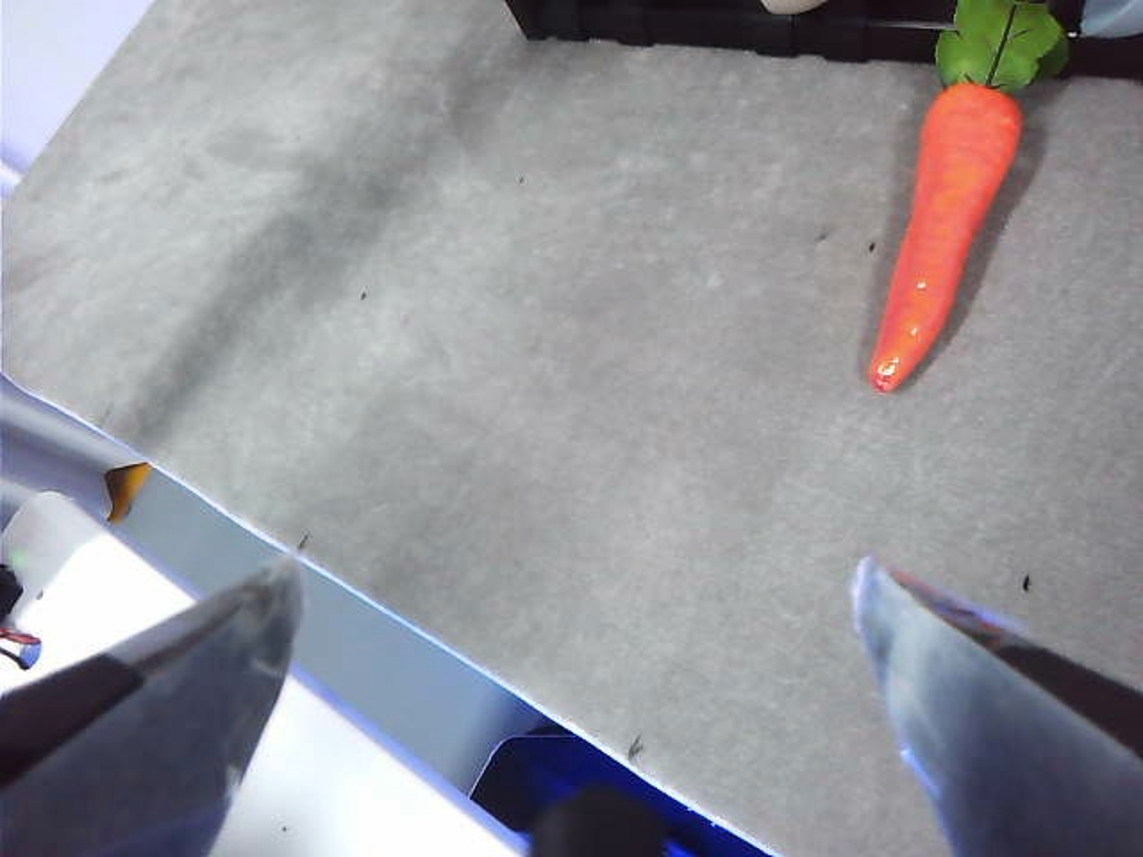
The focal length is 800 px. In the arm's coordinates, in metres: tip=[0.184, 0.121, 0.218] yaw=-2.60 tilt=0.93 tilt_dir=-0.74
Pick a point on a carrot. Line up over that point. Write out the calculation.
Carrot: at (938, 215)
Where the gripper would land: (780, 749)
Offset right in the picture ≈ 0.093 m
Offset up in the picture ≈ 0.202 m
Picture right, in the arm's axes = (cos(yaw), sin(yaw)) = (cos(-2.60), sin(-2.60)) = (-0.857, -0.516)
Picture up, in the arm's axes = (-sin(yaw), cos(yaw)) = (0.516, -0.857)
Move = offset right · picture right + offset up · picture up = 0.093 · (-0.857, -0.516) + 0.202 · (0.516, -0.857) = (0.025, -0.221) m
Target = tip + move = (0.184, 0.121) + (0.025, -0.221) = (0.209, -0.100) m
Distance to move = √(0.025² + (-0.221)²) = 0.222 m
Lined up already (within 0.02 m)? 0.222 ≥ 0.02, so no
